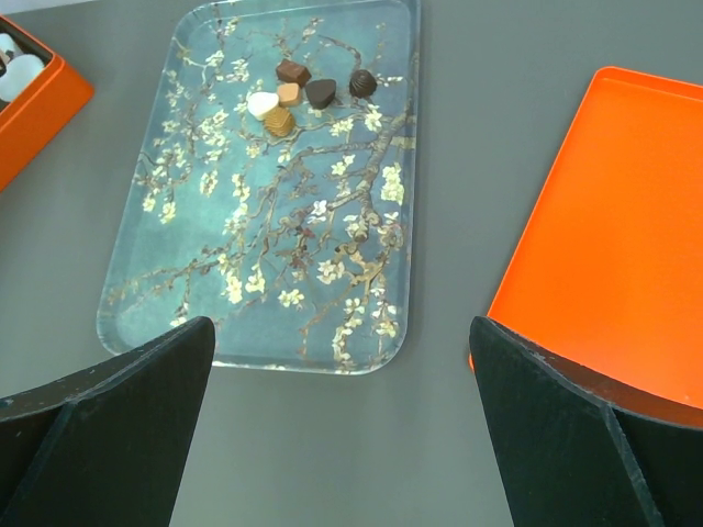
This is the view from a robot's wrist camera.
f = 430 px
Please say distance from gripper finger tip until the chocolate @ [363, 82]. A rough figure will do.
I'd put it at 37 centimeters.

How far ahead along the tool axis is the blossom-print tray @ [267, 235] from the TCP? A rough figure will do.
22 centimeters from the fingertips.

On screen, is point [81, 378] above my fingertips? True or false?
False.

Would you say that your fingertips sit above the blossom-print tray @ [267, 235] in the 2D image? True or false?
False.

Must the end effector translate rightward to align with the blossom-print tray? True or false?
false

